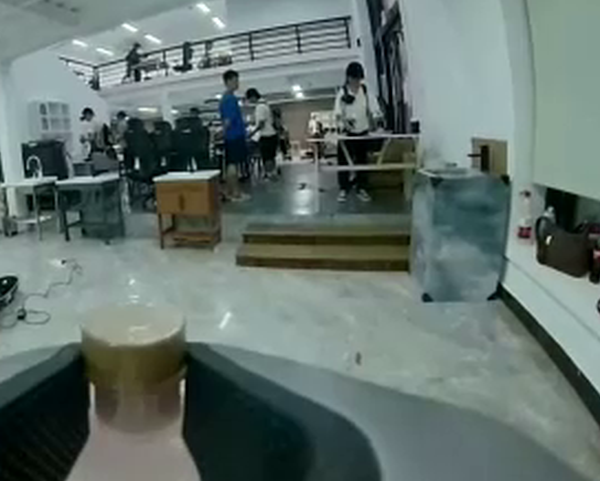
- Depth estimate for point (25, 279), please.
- 222.8 centimetres.
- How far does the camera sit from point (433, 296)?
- 235.4 centimetres.
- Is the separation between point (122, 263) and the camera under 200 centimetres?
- No.
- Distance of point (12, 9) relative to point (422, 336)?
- 417.5 centimetres.
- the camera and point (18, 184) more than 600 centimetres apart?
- No.
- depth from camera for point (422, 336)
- 199.8 centimetres.
